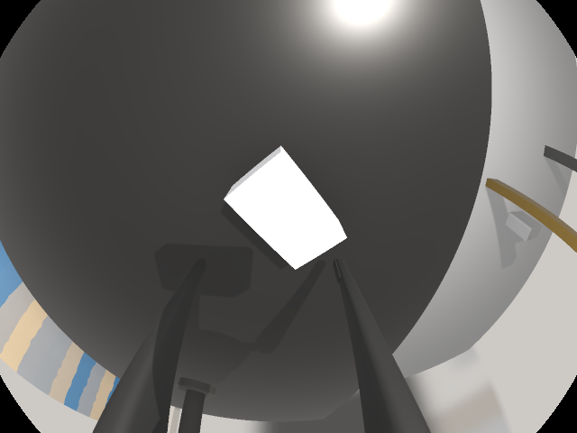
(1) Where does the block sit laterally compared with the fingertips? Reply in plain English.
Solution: My estimate is 1.1 centimetres right.
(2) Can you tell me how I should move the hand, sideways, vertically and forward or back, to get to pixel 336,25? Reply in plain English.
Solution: 3.7 centimetres right, 13.3 centimetres up and 2.0 centimetres forward from the fingertips.
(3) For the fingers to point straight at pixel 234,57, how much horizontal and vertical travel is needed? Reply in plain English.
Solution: You'd go 1.4 centimetres left and 11.4 centimetres up.
